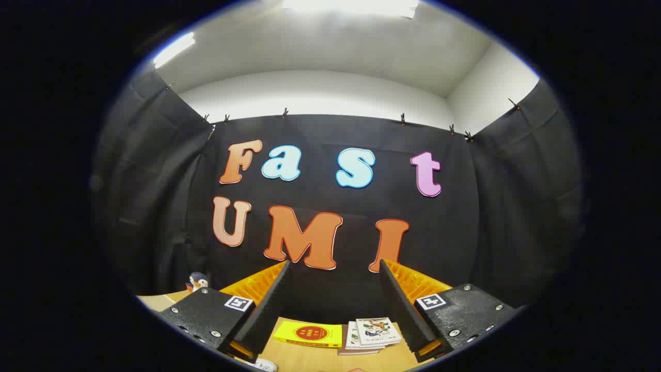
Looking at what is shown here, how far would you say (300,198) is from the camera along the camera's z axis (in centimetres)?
79.5

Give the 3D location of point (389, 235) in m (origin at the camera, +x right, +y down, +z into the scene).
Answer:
(0.236, 0.219, 0.713)

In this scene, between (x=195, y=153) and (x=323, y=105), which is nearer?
(x=195, y=153)

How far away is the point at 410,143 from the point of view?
33.36 inches

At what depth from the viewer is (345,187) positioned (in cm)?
79.2

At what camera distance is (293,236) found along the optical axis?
0.737 meters

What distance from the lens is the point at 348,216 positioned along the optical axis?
2.464ft

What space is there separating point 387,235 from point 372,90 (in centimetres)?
208.3

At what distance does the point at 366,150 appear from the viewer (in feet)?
2.747

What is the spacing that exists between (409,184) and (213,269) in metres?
1.246

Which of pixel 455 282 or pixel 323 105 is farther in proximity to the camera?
pixel 323 105

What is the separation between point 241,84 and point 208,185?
2.063m

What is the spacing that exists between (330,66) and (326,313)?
297.0 centimetres

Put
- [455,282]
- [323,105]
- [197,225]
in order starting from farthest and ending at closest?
[323,105], [197,225], [455,282]

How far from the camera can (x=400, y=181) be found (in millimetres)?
783

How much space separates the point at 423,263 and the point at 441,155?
0.670 metres

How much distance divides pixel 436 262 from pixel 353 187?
0.593 m

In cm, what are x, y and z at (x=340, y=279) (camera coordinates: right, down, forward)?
(1.9, 44.4, 66.8)

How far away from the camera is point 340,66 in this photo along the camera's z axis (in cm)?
175.4

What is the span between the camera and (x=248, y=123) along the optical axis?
99.9 centimetres

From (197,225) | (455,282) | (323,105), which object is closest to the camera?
(455,282)

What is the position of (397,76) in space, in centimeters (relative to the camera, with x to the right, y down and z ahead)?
(89.3, -195.5, 178.4)

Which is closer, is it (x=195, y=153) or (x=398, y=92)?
(x=195, y=153)
